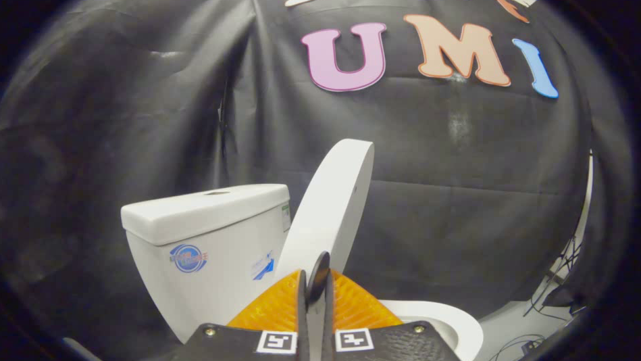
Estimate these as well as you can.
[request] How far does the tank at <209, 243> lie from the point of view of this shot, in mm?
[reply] about 257mm
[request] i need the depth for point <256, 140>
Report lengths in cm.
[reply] about 76.8cm
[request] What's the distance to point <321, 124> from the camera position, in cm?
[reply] about 74.3cm
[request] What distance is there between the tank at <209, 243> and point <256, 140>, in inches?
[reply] about 22.8in
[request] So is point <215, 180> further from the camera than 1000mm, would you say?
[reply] no
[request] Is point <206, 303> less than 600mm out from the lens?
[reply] yes
